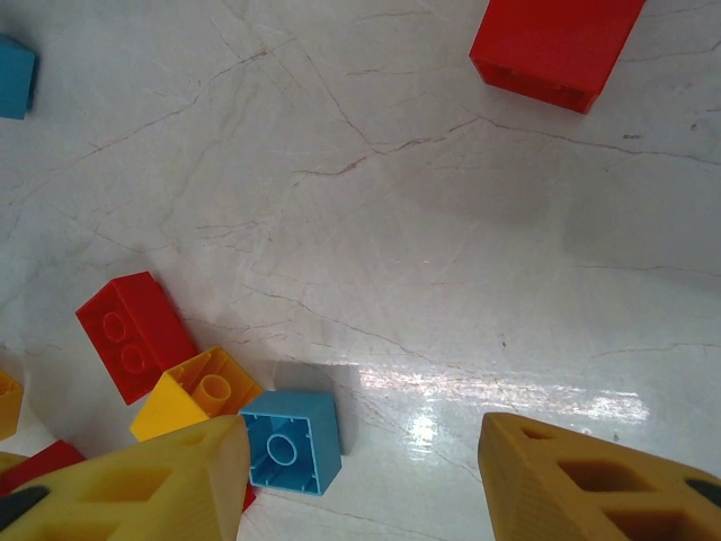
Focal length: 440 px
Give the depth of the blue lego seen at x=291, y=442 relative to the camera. 16.2cm.
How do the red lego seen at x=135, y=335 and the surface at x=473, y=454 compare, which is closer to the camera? The surface at x=473, y=454.
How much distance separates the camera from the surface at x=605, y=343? 13.6cm.
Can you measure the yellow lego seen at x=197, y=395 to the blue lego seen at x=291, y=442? 4.3cm.
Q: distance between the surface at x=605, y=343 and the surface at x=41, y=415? 29.8cm.
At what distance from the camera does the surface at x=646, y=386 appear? 13.4cm.
